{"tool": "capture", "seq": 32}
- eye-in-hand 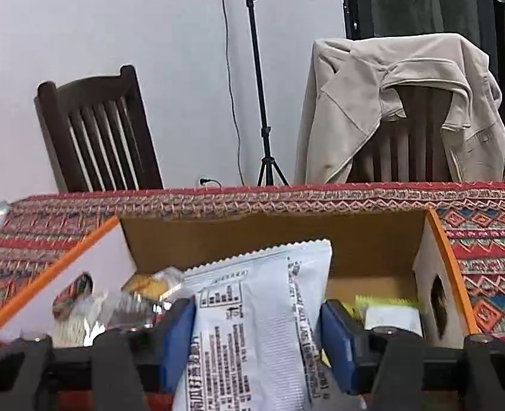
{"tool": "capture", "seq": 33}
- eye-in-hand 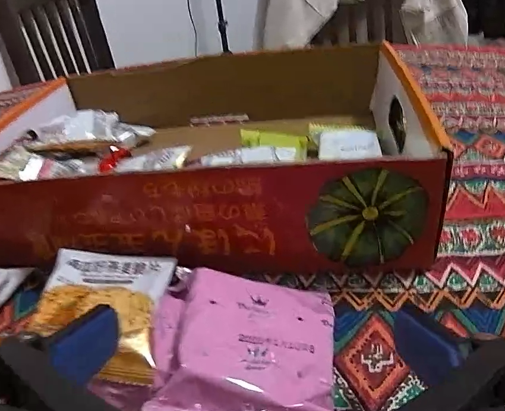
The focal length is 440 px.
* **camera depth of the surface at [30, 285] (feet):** 0.8
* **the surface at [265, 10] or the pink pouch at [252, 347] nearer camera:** pink pouch at [252, 347]
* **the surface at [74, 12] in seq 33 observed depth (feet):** 3.5
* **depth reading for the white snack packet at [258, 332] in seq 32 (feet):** 0.4
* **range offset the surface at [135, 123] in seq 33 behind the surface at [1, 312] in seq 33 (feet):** 0.7
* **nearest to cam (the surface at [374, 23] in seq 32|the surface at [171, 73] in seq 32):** surface at [171, 73] in seq 32
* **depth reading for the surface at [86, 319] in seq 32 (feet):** 0.9
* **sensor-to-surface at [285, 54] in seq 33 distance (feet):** 1.3
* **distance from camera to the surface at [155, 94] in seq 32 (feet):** 4.5
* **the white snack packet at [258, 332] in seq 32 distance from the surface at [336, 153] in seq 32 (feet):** 3.6
